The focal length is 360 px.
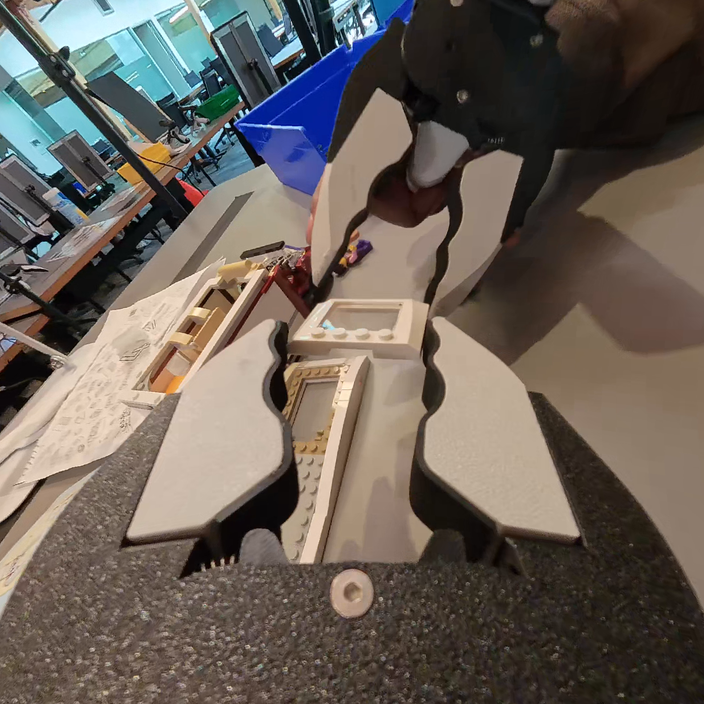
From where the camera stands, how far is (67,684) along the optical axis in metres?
0.042

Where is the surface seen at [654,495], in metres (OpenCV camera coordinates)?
(0.116, 0.055, 0.138)

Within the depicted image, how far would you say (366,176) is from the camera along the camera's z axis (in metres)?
0.166

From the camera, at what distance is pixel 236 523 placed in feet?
0.214

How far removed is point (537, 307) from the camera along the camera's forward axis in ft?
0.707

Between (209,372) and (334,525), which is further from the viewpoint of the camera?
(334,525)

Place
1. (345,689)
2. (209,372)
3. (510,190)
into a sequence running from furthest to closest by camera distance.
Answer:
(510,190)
(209,372)
(345,689)

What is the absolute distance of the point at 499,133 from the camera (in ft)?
0.556

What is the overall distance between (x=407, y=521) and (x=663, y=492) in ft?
0.339

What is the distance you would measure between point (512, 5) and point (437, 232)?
0.523 ft

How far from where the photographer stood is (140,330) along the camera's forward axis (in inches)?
16.40

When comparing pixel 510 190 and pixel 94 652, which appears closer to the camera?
pixel 94 652

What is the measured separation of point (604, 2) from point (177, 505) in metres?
0.326

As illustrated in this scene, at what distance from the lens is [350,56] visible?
54.5 cm

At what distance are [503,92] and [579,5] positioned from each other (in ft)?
0.372

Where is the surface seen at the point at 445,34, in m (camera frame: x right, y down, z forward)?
(0.042, -0.142, 0.159)

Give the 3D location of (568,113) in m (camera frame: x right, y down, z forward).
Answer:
(0.140, -0.154, 0.230)

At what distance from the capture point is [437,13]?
15.9 centimetres

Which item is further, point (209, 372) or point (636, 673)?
point (209, 372)

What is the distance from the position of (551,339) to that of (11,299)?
7.033 feet

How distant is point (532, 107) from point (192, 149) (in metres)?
2.519

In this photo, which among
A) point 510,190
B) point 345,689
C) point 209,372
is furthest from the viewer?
point 510,190

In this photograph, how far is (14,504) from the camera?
1.078 ft
